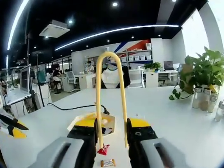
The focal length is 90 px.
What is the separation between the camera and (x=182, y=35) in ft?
8.166

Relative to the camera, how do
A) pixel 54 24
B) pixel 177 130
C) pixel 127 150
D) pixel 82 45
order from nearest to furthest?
pixel 127 150
pixel 177 130
pixel 54 24
pixel 82 45

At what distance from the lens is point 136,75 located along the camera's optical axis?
236.1 centimetres

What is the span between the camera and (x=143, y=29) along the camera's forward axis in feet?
12.140

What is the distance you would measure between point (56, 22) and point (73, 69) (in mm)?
3298

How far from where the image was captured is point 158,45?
4.047m

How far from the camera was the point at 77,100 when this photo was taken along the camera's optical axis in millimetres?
750

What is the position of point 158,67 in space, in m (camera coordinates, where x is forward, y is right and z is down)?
(2.651, 1.563, -0.538)

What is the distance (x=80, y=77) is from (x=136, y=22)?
328.5 centimetres

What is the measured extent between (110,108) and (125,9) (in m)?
3.034

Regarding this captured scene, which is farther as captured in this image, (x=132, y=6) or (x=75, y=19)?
(x=75, y=19)

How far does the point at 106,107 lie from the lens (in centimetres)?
57.3

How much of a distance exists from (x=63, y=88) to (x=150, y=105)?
4209 mm

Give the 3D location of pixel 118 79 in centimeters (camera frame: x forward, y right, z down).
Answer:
(113.4, 7.8, -5.6)

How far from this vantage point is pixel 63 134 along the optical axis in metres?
0.307

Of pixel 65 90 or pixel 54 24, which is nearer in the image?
pixel 54 24

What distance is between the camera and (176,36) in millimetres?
3086

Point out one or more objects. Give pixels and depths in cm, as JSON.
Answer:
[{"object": "container", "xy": [112, 120], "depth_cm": 38.8}]
